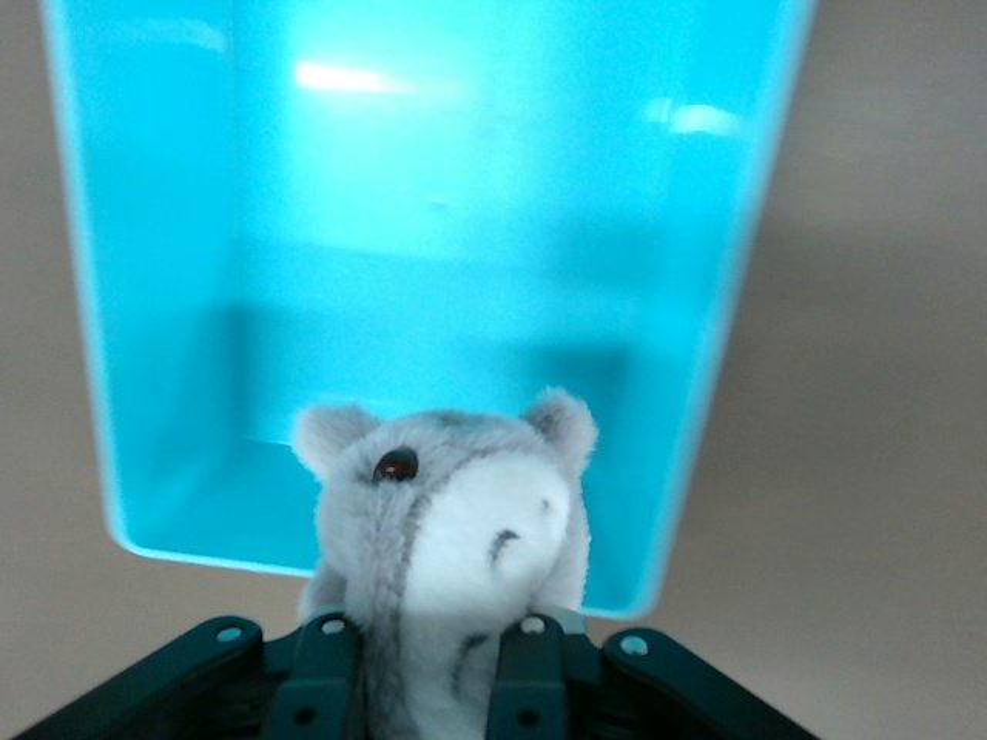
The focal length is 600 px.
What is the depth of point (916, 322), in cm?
31.6
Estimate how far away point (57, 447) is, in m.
0.363
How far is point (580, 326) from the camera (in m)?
0.324
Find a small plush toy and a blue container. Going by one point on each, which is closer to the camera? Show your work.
Small plush toy: pixel (451, 517), depth ≈ 11.8 cm
Blue container: pixel (398, 207), depth ≈ 30.6 cm
Compare the depths: 11.8 < 30.6
Closer to the camera: small plush toy
